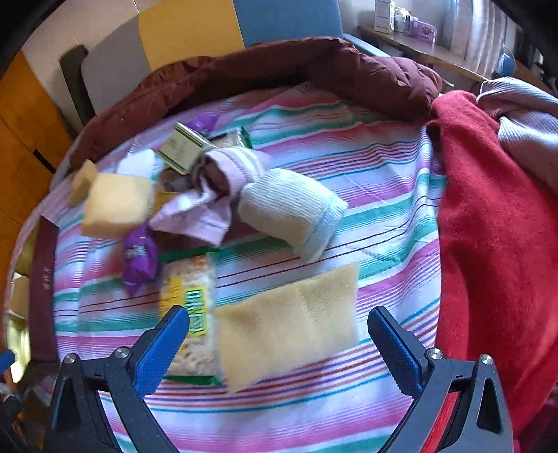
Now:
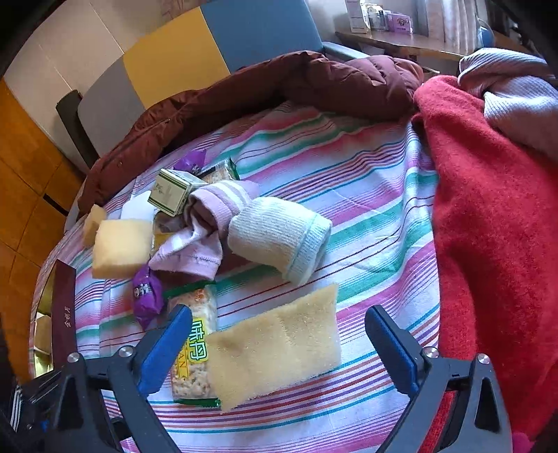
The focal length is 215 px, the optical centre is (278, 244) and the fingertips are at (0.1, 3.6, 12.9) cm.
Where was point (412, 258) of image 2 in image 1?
[419, 251]
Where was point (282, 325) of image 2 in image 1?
[303, 300]
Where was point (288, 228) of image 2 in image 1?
[308, 203]
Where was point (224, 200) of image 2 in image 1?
[239, 166]
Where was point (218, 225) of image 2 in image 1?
[230, 191]
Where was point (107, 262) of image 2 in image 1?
[101, 219]
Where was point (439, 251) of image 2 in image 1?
[443, 249]
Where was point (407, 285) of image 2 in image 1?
[413, 276]
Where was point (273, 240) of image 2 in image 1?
[291, 213]
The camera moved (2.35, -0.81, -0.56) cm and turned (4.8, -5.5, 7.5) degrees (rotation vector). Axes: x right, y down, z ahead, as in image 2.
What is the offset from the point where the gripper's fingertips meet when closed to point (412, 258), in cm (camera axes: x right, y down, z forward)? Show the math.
Match in image 1: (419, 251)
Lens distortion: too large to triangulate
Estimated depth ≈ 12.9 cm
Right of the camera ≈ 9.3 cm
Down from the camera ≈ 0.9 cm
From the fingertips = (right, down, depth) - fingertips = (9.3, 0.9, 12.9) - (0.1, 3.6, 12.9) = (9.2, -2.7, 0.0) cm
Would the fingertips close on that exact spot? no
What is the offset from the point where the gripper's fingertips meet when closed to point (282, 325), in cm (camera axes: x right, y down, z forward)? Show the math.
Match in image 1: (303, 300)
Lens distortion: small
Corrected for the turn = (303, 300) rotated by (-4.8, 5.5, -7.5) degrees = (334, 316)
Shift in x = 334 - 282 = 52 px
Pixels from centre = 334 - 278 = 56 px
Depth = (focal length × move right - pixels from centre × move ahead) / shift = (215 × 2.35 - 56 × (-0.56)) / 52 = (505.25 - (-31.36)) / 52 = 536.61 / 52 = 10.3 cm
Right of the camera ≈ 0.2 cm
Down from the camera ≈ 4.1 cm
From the fingertips = (right, down, depth) - fingertips = (0.2, 4.1, 10.3) - (0.1, 3.6, 12.9) = (0.1, 0.5, -2.6) cm
Would the fingertips close on that exact spot? maybe
